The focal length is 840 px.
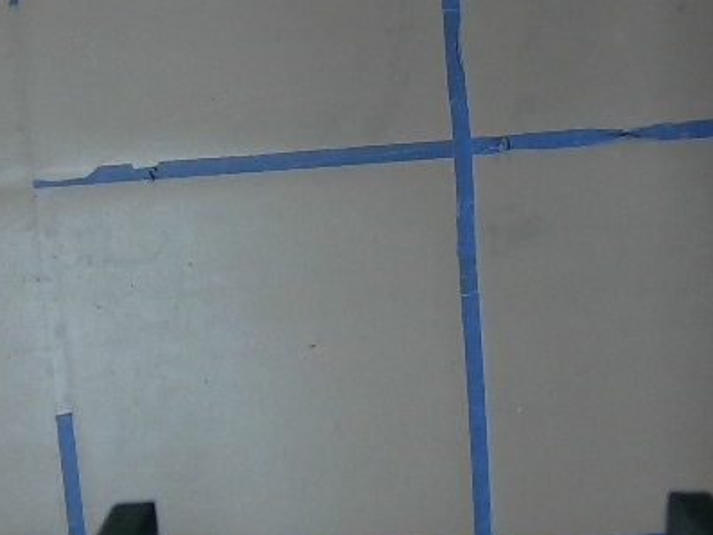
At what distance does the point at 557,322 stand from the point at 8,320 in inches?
12.85

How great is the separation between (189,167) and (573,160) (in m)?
0.22

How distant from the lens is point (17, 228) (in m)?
0.49

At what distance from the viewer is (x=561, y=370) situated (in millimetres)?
494

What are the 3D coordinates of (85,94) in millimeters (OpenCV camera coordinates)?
(-158, -101, 479)

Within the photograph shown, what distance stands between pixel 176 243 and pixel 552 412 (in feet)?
0.79

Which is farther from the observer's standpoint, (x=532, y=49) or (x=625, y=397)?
(x=625, y=397)

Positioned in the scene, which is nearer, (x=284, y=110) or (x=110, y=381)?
(x=284, y=110)

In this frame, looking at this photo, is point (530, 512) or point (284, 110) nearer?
point (284, 110)

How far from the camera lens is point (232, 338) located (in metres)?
0.50

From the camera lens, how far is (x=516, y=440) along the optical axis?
50.2 cm

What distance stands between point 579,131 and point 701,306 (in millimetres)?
123

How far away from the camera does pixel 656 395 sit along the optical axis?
494 mm

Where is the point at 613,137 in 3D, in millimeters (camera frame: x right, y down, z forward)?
(145, -74, 471)

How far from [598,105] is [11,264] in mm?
355

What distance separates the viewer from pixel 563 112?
1.541 feet

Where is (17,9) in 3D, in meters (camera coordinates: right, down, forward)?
(-0.196, -0.149, 0.472)

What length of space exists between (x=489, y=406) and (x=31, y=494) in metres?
0.28

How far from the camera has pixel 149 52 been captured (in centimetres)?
47.3

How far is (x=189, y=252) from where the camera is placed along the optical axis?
1.612 feet

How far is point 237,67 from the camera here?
1.551 feet
